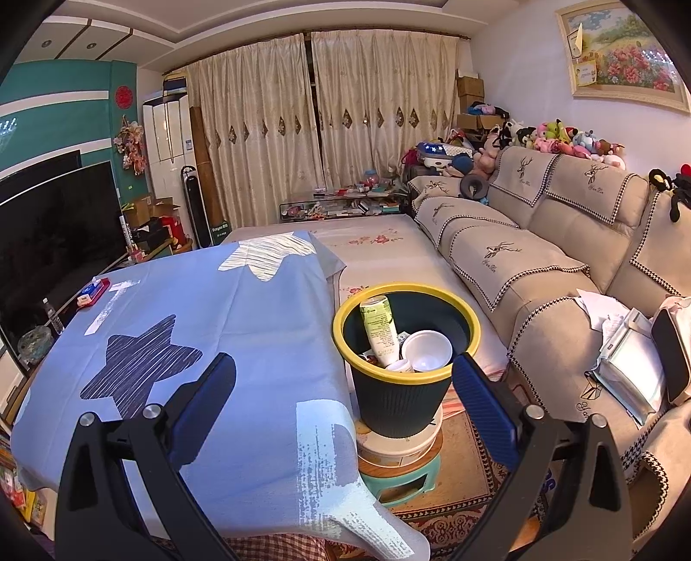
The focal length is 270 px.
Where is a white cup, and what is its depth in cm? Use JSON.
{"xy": [426, 350], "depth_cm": 47.8}
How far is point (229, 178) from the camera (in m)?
2.643
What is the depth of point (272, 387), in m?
0.260
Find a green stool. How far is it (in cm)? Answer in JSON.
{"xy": [401, 474], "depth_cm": 45.9}
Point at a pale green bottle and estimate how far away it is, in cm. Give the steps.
Location: (380, 330)
Edges: (367, 336), (395, 329)
Size in pixels = sqrt((395 - 367)**2 + (336 - 329)**2) = 29 px
True size ~ 4.9 cm
Distance from the camera = focal length * true size / size in pixels = 270 * 4.9 / 29 = 45.6 cm
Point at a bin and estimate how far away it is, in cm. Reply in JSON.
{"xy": [404, 358], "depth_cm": 45.8}
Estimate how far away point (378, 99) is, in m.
2.292
